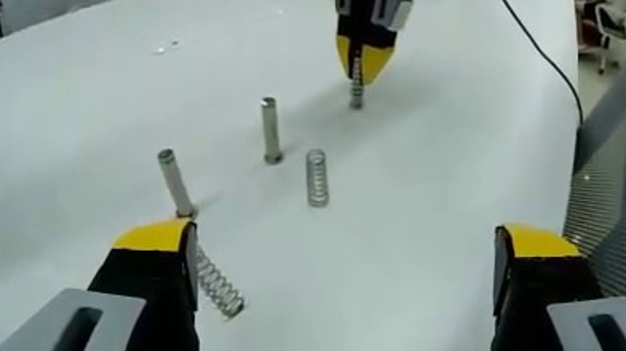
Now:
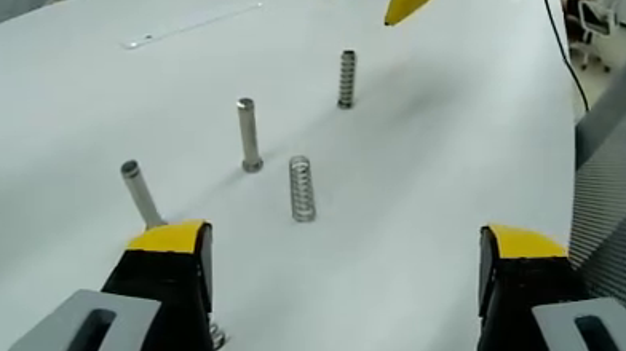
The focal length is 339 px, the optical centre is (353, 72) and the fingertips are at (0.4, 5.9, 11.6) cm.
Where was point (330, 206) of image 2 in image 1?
[343, 194]
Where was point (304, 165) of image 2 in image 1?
[320, 157]
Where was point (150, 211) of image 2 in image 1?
[182, 196]
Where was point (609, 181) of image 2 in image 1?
[606, 180]
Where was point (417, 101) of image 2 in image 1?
[427, 101]
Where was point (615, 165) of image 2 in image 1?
[613, 165]
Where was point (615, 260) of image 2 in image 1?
[613, 253]
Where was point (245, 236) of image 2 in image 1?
[265, 221]
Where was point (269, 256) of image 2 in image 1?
[287, 237]
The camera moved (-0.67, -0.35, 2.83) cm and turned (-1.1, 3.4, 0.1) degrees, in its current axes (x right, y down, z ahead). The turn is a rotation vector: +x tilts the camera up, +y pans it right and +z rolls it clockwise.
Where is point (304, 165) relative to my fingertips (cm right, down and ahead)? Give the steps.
Same point in image 1: (320, 157)
Lens distortion: small
With the camera's turn undone = (320, 157) rotated by (1.1, -3.4, -0.1) degrees = (300, 151)
Disparity in y = 151 − 165 = -14 px
Pixels from centre = 151 − 72 = 79 px
Depth = (focal length × move down − pixels from centre × move ahead) ÷ disparity = (339 × (-0.35) − 79 × 2.83) ÷ (-14) = (-118.65 − 223.57) ÷ (-14) = -342.22 ÷ (-14) = 24.4 cm
Right of the camera ≈ -3.6 cm
Down from the camera ≈ 6.9 cm
Offset = (right, down, depth) − fingertips = (-3.6, 6.9, 24.4) − (0.4, 5.9, 11.6) = (-4.0, 1.0, 12.8) cm
Between the fingers? no
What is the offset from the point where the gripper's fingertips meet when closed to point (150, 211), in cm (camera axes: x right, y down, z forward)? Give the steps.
Same point in image 1: (182, 196)
Lens distortion: too large to triangulate
Depth ≈ 16.5 cm
Right of the camera ≈ -12.1 cm
Down from the camera ≈ 8.3 cm
Offset = (right, down, depth) − fingertips = (-12.1, 8.3, 16.5) − (0.4, 5.9, 11.6) = (-12.5, 2.4, 4.9) cm
Between the fingers? no
